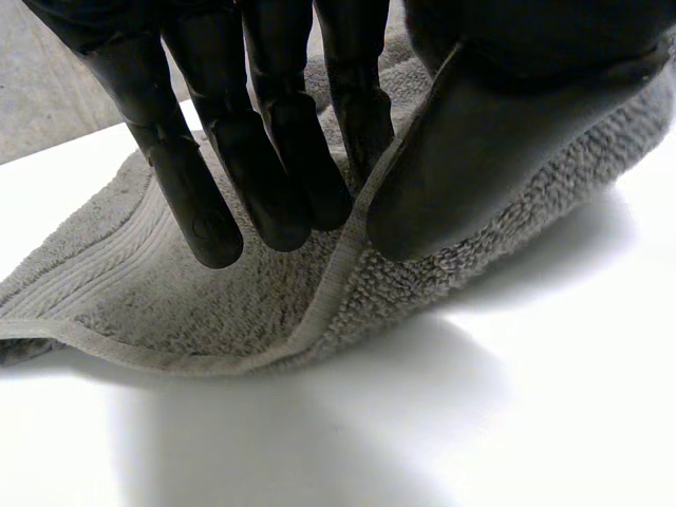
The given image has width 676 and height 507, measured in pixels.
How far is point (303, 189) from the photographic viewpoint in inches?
5.12

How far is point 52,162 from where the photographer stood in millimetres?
518

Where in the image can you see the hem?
[336, 286]

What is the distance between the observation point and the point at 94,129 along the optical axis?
622mm

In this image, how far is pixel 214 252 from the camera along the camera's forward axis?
0.123m

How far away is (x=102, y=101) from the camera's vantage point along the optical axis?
2.036 ft

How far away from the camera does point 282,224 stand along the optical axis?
0.124 meters

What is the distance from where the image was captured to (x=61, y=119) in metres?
0.593

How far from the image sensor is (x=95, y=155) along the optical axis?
0.500 meters
